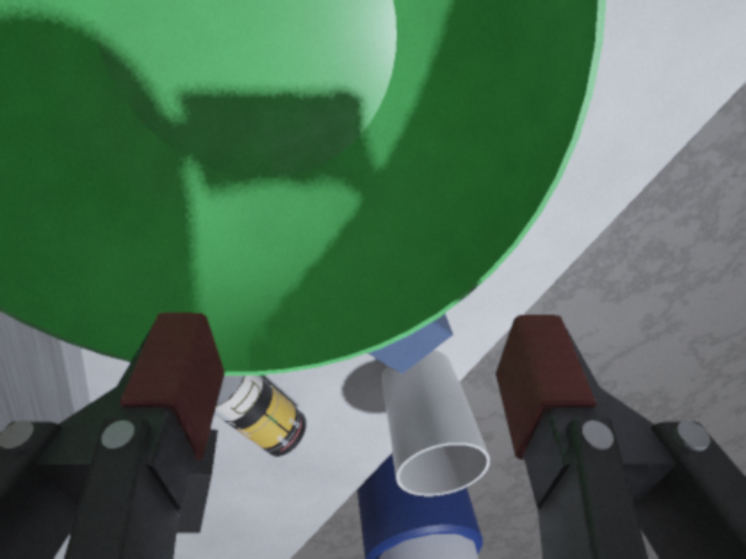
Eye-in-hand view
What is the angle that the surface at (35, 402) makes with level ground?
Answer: 0 deg
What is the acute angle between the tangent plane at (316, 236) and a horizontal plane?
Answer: 55 deg
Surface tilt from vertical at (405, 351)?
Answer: 90 deg
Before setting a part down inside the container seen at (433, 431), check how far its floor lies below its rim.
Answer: 49 mm
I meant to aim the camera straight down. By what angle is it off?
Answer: 39 deg
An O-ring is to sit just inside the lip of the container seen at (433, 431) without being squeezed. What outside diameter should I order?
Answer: 40 mm
